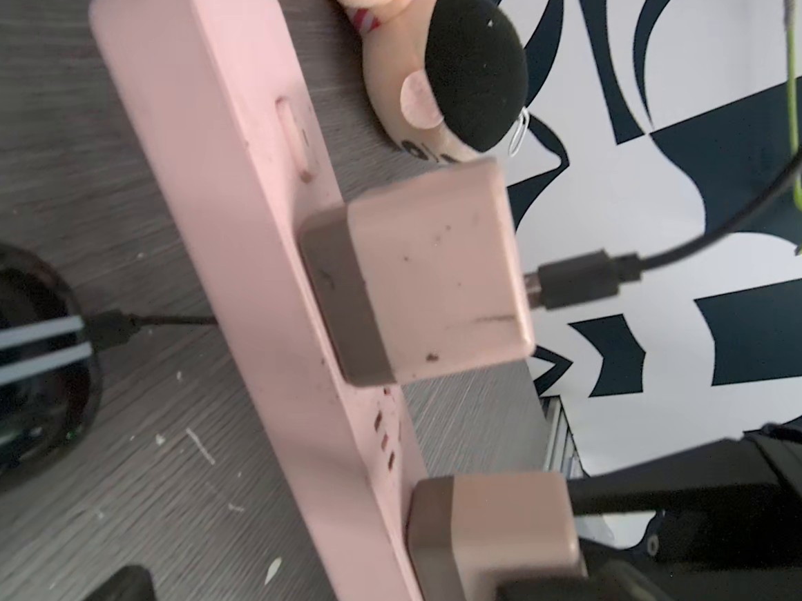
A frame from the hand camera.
Query: What's the grasp width for the beige adapter at pixel (410, 257)? Report lengths in mm.
Result: 42 millimeters.
Query: From this vantage point, how far off is the beige adapter at pixel (410, 257)? Report lengths in mm.
Result: 93 millimeters.
Query: What depth would a depth sensor at the camera report for the pink power strip at pixel (189, 27)? Report lengths in mm.
Result: 80 millimeters.
